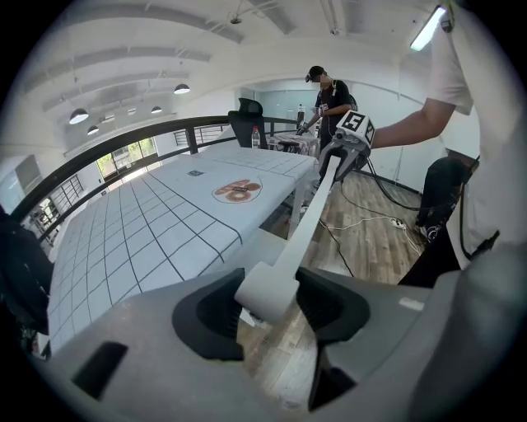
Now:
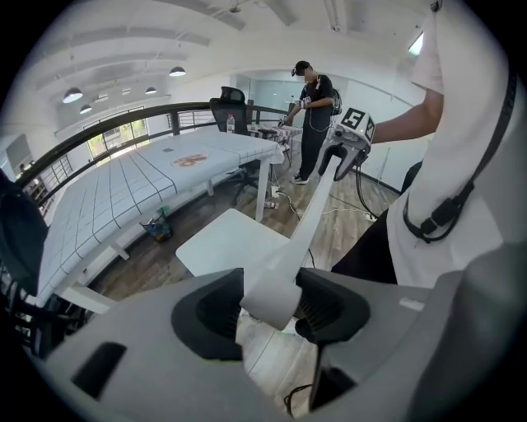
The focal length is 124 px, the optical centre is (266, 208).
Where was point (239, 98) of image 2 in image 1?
[256, 110]
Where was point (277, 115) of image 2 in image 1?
[289, 126]
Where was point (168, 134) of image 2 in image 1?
[183, 153]
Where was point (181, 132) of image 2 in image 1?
[198, 150]
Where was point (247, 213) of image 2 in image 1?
[275, 233]
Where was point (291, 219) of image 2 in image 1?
[323, 235]
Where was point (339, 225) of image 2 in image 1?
[370, 236]
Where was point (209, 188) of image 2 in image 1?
hidden
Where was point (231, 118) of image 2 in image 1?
[256, 131]
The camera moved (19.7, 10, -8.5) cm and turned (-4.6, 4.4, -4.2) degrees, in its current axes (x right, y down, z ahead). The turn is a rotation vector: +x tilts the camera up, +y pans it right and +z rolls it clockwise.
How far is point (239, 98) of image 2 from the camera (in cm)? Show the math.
In image 1: (256, 110)
Lens distortion: too large to triangulate
Depth by eye ≈ 111.0 cm
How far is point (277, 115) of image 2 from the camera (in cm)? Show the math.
In image 1: (289, 126)
Lens distortion: too large to triangulate
Depth by eye ≈ 265.5 cm
